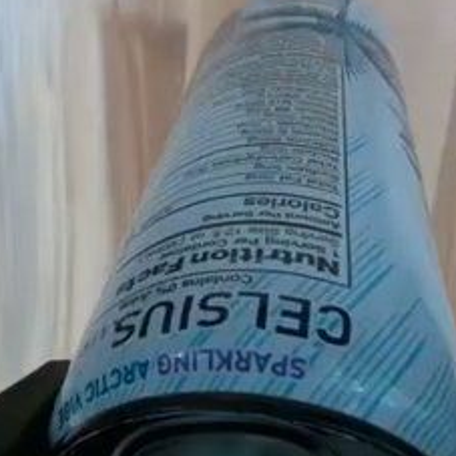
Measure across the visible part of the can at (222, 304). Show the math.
Physical span ≈ 4.8 cm
Edge pixels: (99, 303), (449, 307)
Apparent span = √((449 - 99)² + (307 - 303)²) = 350 px
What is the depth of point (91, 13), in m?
0.254
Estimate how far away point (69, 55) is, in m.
0.258
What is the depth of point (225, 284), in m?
0.080
